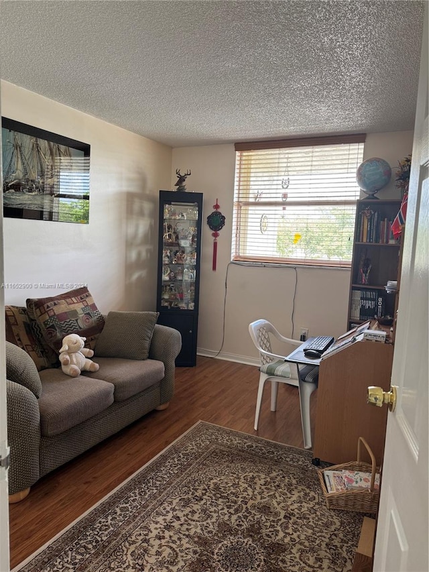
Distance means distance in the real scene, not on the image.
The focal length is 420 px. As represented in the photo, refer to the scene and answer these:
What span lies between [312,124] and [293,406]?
2.54 metres

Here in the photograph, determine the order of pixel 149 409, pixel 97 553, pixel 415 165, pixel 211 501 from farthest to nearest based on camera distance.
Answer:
pixel 149 409, pixel 211 501, pixel 97 553, pixel 415 165

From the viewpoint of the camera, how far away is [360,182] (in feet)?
12.6

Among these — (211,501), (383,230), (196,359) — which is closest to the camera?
(211,501)

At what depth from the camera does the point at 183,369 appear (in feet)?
14.8

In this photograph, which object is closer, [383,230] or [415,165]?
[415,165]

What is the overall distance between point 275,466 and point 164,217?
2.87 meters

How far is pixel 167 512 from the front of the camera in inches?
84.5

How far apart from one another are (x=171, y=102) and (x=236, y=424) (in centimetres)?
257

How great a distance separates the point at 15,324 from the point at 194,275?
2078mm

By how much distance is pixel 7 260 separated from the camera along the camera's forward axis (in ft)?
10.4

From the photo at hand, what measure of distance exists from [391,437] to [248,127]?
11.5 feet

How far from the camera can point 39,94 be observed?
3297 mm

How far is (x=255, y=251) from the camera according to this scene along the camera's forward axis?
187 inches

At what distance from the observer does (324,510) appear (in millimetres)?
2215

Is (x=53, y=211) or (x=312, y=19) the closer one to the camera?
(x=312, y=19)

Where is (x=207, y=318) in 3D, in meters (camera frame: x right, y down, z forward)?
(-0.09, 0.39, 5.04)

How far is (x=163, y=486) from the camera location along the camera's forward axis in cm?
237

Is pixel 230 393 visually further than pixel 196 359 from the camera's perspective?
No

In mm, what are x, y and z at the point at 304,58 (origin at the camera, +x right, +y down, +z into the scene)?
(528, -1334, 2441)

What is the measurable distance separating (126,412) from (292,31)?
2559 millimetres

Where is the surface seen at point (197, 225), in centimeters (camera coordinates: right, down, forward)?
(-19, -66, 459)

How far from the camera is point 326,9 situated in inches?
76.7
